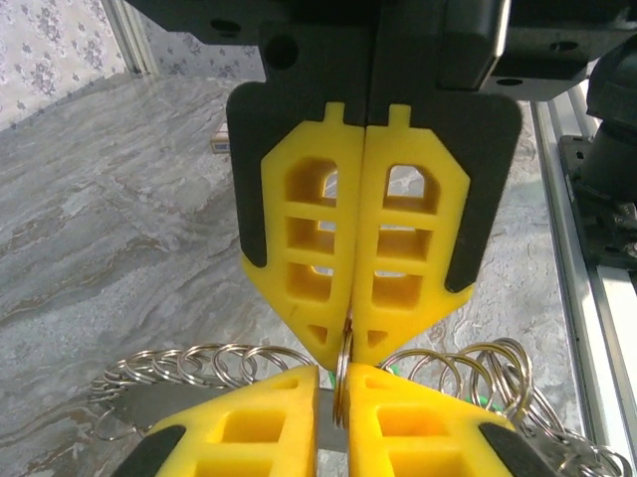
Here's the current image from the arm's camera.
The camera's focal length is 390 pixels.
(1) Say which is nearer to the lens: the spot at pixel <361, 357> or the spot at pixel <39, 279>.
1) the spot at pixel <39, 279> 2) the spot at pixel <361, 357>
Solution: 2) the spot at pixel <361, 357>
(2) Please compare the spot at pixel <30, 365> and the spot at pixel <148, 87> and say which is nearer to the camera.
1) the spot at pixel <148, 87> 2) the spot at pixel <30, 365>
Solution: 2) the spot at pixel <30, 365>
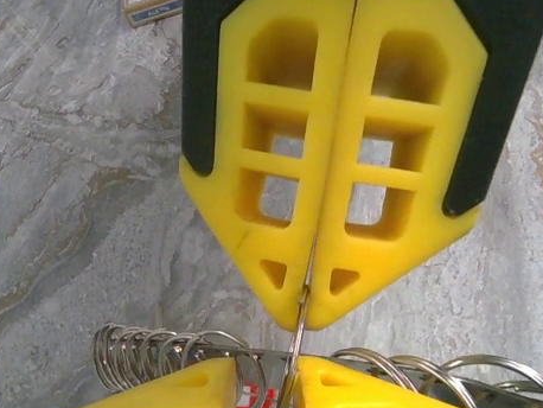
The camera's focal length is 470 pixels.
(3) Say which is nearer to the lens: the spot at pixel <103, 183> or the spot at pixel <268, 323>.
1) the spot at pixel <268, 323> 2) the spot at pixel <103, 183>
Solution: 1) the spot at pixel <268, 323>
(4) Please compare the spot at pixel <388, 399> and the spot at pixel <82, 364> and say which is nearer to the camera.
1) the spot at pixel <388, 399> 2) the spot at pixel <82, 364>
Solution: 1) the spot at pixel <388, 399>
